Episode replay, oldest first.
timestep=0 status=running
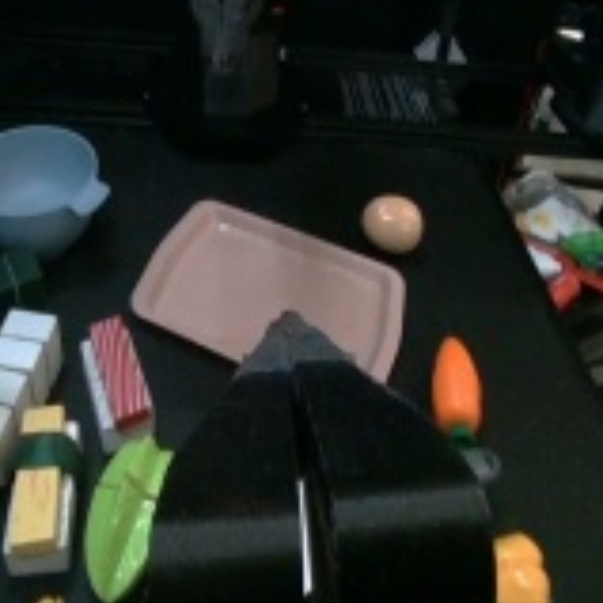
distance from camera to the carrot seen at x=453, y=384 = 43.1 cm
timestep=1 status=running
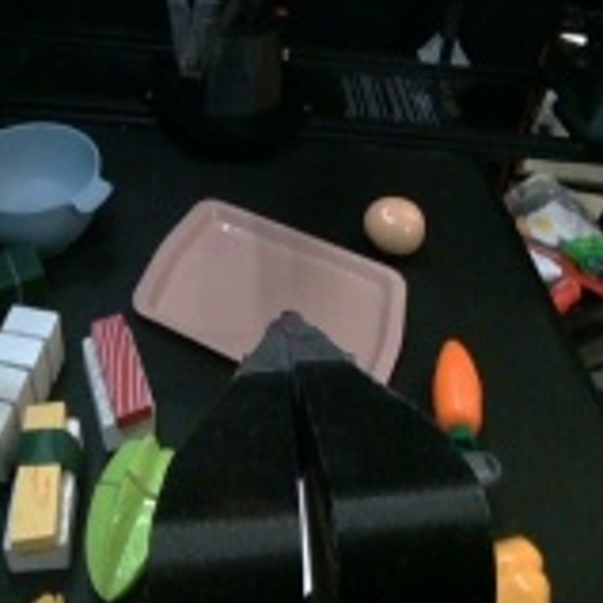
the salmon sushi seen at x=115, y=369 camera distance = 40.2 cm
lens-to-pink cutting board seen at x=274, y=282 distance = 51.3 cm
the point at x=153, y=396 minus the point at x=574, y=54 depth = -37.5 cm
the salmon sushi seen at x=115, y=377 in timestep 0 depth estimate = 39.9 cm
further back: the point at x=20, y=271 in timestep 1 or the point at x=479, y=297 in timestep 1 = the point at x=479, y=297 in timestep 1
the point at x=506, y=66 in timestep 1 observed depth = 85.3 cm
